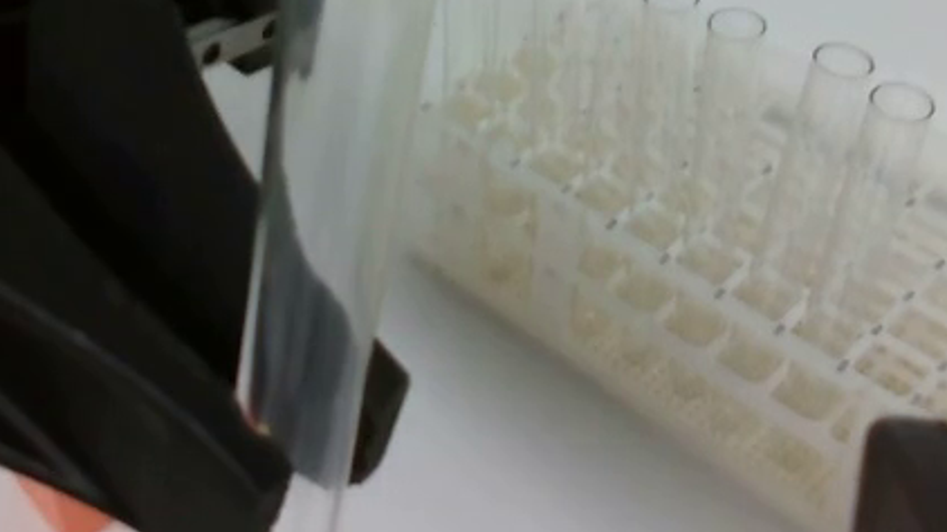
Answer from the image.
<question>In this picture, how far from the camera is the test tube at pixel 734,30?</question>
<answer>37.7 cm.</answer>
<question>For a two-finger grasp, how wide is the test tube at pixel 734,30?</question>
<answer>1.6 cm.</answer>
